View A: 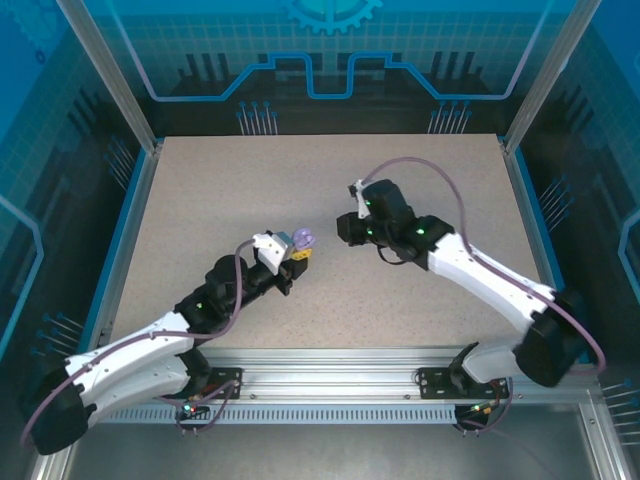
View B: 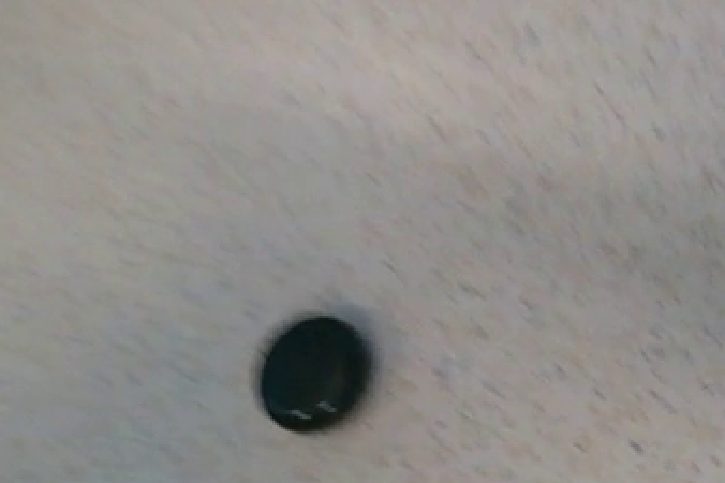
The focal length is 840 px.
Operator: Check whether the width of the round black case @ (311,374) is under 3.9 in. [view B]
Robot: Yes.
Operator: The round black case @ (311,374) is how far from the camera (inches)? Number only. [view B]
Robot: 13.0
